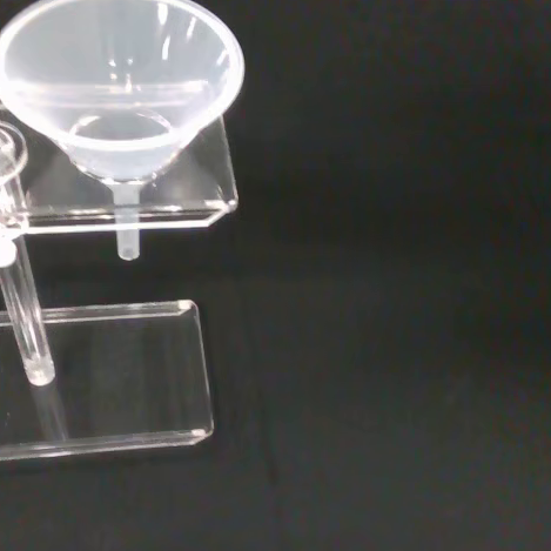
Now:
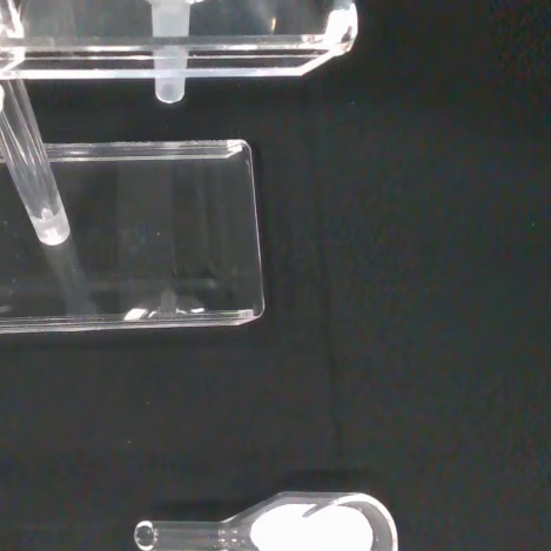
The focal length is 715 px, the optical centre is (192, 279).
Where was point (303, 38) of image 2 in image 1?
[205, 201]
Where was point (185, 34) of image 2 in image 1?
[135, 203]
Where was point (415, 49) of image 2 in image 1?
[320, 234]
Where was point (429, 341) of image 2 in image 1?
[348, 450]
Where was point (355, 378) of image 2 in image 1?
[290, 483]
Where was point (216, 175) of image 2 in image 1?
[172, 328]
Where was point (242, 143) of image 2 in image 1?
[190, 303]
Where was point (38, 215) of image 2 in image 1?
[29, 357]
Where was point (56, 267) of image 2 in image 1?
[43, 403]
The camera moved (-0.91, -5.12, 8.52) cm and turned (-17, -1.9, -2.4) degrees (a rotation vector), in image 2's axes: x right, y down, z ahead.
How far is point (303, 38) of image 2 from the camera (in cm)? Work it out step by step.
Same point in image 1: (205, 201)
Lens distortion: small
Without the rotation = (205, 201) rotated by (17, 1.9, 2.4) degrees = (239, -27)
Shift in y = -27 - 38 = -65 px
Pixels from centre = -27 - 279 = -306 px
Depth = (focal length · move down - pixels from centre · move ahead) / shift = (715 · (-5.12) - (-306) · 8.52) / (-65) = (-3660.8 - (-2607.12)) / (-65) = -1053.68 / (-65) = 16.2 cm
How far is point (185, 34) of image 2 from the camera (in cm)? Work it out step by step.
Same point in image 1: (135, 203)
Lens distortion: small
Without the rotation = (135, 203) rotated by (17, 1.9, 2.4) degrees = (164, -27)
Shift in y = -27 - 34 = -61 px
Pixels from centre = -27 - 279 = -306 px
Depth = (focal length · move down - pixels from centre · move ahead) / shift = (715 · (-5.12) - (-306) · 8.52) / (-61) = (-3660.8 - (-2607.12)) / (-61) = -1053.68 / (-61) = 17.3 cm
